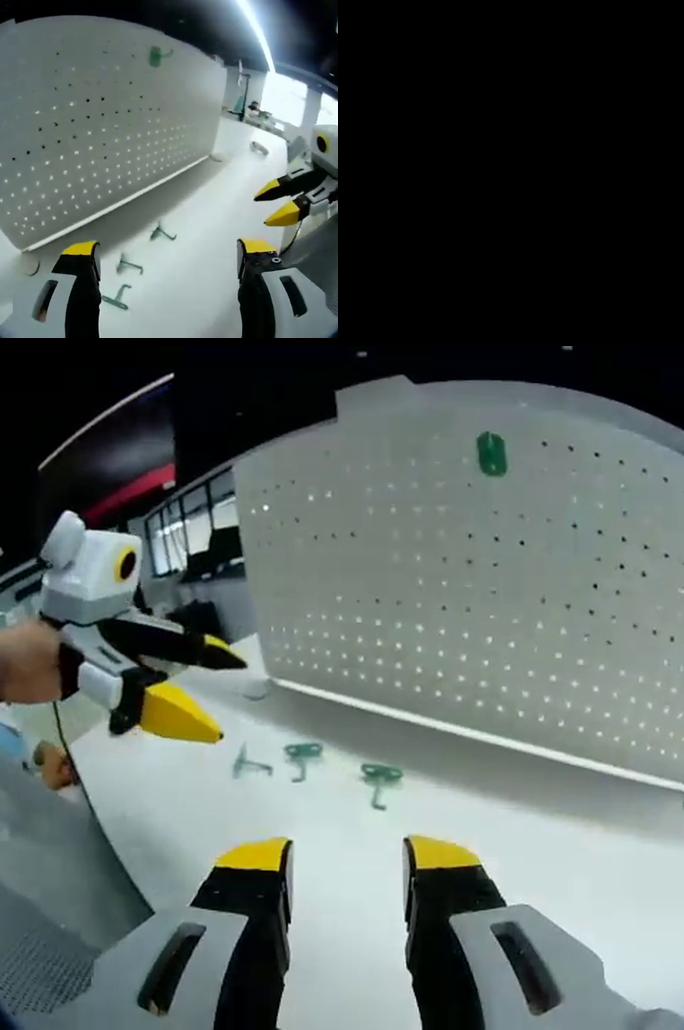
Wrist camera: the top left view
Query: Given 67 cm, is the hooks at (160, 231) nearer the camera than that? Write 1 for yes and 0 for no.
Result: 1
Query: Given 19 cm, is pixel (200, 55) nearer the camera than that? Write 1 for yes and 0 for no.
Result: 0
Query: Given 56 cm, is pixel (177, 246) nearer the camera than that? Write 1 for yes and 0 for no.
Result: 1
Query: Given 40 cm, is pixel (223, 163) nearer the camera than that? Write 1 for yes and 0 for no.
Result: 0
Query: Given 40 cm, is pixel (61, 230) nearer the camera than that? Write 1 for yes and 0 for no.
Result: 1
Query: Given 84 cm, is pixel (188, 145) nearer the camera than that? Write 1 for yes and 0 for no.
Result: 1
